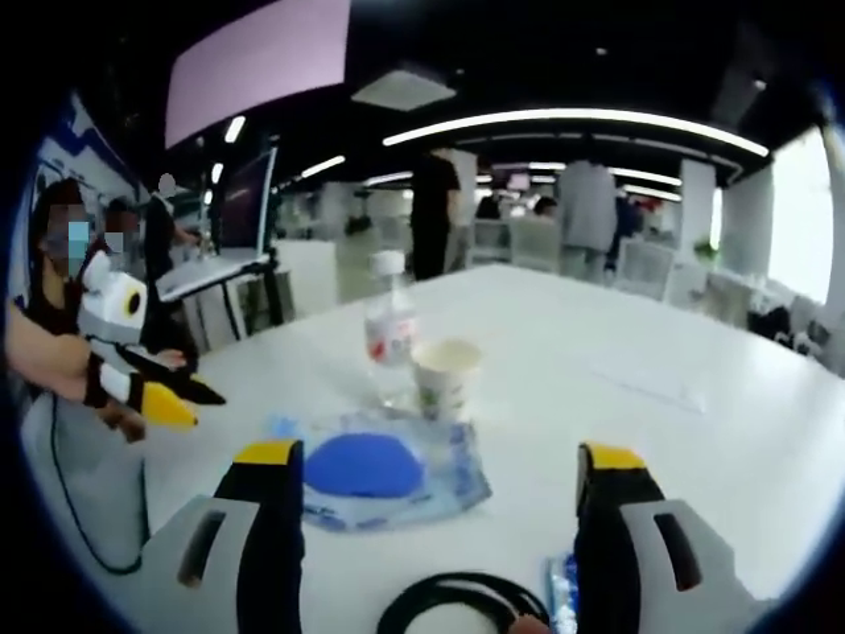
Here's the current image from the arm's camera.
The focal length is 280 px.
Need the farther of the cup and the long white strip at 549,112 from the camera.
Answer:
The more distant is the long white strip.
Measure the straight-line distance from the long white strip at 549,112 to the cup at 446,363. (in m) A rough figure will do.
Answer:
I get 4.1 m.
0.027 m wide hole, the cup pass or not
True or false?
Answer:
False
